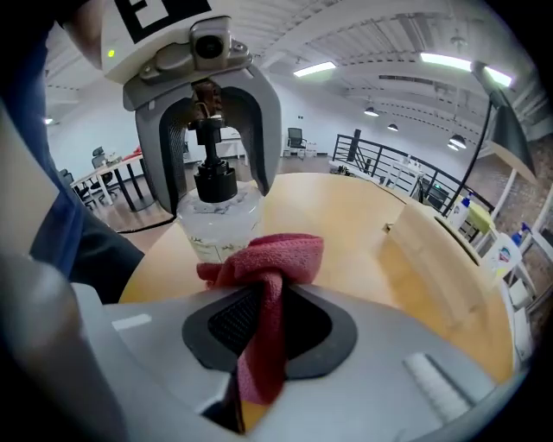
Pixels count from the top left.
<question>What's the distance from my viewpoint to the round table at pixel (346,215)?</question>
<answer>29 centimeters</answer>
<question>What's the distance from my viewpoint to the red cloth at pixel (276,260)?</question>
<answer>10 centimeters</answer>
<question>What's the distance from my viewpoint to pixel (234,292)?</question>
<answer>8 centimeters</answer>
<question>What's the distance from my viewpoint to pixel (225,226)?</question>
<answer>9 centimeters</answer>
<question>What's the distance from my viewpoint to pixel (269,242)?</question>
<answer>11 centimeters</answer>
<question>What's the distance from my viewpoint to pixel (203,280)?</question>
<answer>15 centimeters</answer>
